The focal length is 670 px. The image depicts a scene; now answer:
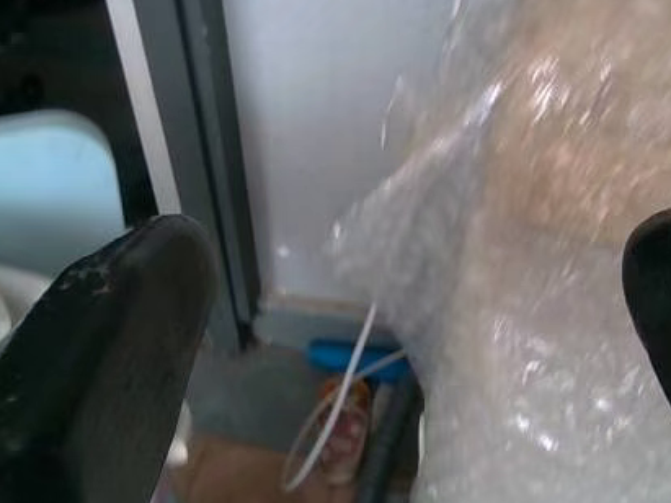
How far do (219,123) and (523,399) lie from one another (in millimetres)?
679

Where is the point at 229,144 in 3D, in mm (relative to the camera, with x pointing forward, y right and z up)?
(839, -132, 136)

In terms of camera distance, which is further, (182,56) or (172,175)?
(172,175)

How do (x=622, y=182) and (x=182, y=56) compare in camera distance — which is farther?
(x=182, y=56)

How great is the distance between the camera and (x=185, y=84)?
2.536 feet

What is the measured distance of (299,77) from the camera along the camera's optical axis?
0.789 m

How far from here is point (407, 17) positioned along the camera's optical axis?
2.312 ft

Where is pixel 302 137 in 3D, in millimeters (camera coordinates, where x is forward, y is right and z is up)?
(839, -40, 145)

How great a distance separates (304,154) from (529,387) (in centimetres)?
69.4

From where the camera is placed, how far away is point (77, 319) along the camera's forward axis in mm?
70

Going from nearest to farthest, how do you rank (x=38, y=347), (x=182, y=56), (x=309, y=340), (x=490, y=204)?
(x=38, y=347)
(x=490, y=204)
(x=182, y=56)
(x=309, y=340)

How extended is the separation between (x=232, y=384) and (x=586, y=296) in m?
0.884

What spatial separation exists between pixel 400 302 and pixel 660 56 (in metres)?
0.111

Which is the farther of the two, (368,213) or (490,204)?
(368,213)

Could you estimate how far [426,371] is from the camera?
0.768ft

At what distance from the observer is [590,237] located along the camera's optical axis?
0.501 feet

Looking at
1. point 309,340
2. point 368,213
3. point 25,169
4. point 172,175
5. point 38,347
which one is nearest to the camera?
point 38,347

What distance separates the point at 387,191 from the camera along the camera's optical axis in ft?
0.598

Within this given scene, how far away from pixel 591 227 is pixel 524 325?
0.037 meters

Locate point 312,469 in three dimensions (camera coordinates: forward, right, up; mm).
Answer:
(927, -29, -297)

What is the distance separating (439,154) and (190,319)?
0.303 ft

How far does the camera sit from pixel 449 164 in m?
0.168

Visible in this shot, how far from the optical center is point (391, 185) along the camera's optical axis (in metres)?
0.181
